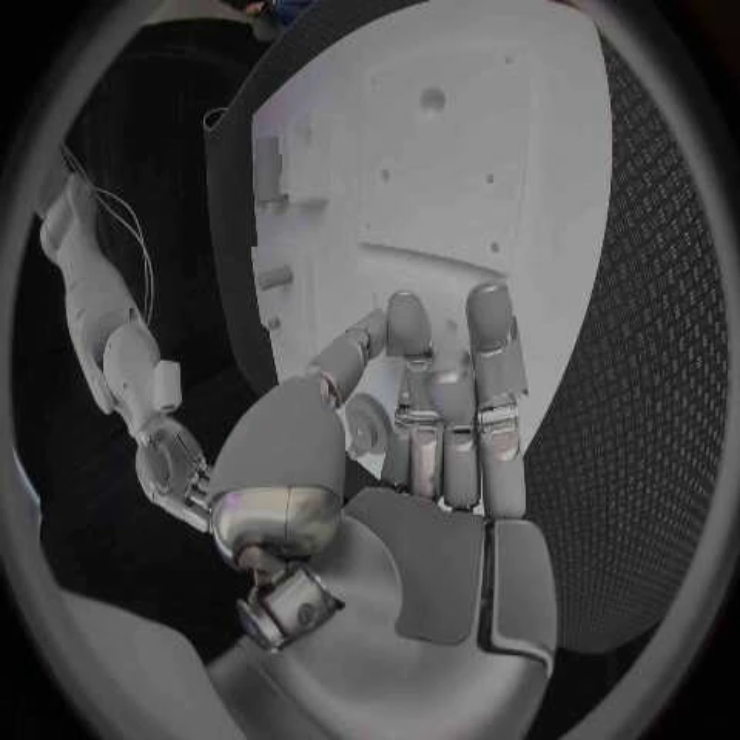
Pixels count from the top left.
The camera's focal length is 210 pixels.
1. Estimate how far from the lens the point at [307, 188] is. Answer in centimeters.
14.3cm
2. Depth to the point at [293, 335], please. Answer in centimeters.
24.8cm
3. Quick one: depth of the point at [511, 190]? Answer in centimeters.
8.0cm
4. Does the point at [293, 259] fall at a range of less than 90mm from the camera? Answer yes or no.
no
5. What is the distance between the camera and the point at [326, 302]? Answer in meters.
0.204m
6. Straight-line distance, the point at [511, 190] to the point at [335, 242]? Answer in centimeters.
14.1cm
